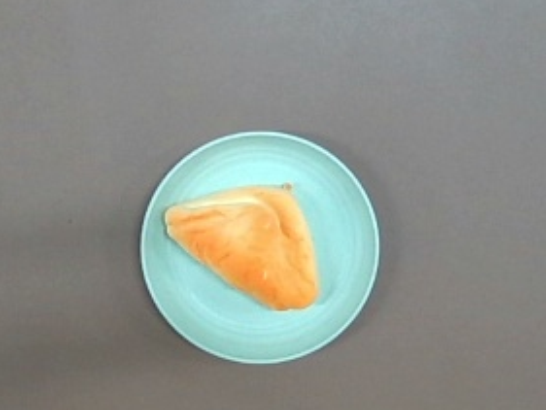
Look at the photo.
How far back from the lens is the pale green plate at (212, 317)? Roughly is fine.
65 centimetres

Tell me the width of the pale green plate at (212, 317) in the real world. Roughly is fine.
20 centimetres

